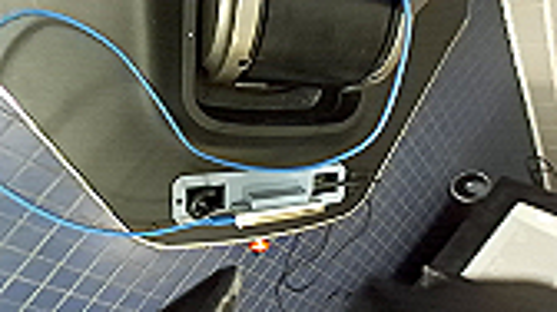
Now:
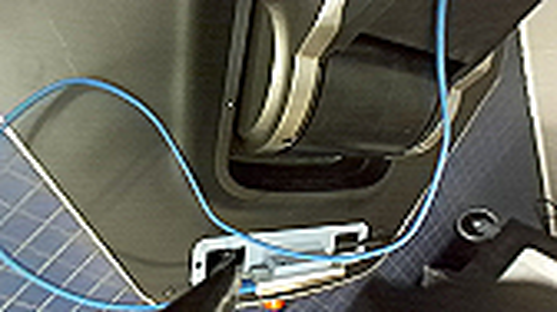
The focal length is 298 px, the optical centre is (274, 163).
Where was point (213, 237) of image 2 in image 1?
[192, 174]
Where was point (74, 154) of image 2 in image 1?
[44, 87]
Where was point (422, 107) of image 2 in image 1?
[376, 20]
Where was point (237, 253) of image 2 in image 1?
[216, 190]
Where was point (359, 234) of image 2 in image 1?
[338, 174]
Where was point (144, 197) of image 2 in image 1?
[117, 132]
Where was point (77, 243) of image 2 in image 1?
[72, 220]
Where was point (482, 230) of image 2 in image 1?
[474, 190]
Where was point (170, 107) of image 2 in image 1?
[134, 41]
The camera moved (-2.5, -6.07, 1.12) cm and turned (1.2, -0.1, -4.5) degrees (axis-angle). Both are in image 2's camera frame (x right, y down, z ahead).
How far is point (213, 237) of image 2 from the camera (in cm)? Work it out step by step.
In image 1: (192, 174)
Lens distortion: small
Corrected for the turn = (192, 174) rotated by (-1.2, 0.1, 4.5) degrees = (192, 174)
Shift in y = 174 - 237 = -63 px
Pixels from centre = 174 - 163 = 11 px
Depth = (focal length * move down - pixels from centre * move ahead) / shift = (298 * (-6.07) - 11 * 1.12) / (-63) = (-1808.86 - 12.32) / (-63) = -1821.18 / (-63) = 28.9 cm
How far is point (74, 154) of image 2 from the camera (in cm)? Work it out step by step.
In image 1: (44, 87)
Lens distortion: small
Corrected for the turn = (44, 87) rotated by (-1.2, 0.1, 4.5) degrees = (53, 76)
Shift in y = 76 - 154 = -78 px
Pixels from centre = 76 - 163 = -87 px
Depth = (focal length * move down - pixels from centre * move ahead) / shift = (298 * (-6.07) - (-87) * 1.12) / (-78) = (-1808.86 - (-97.44)) / (-78) = -1711.42 / (-78) = 21.9 cm
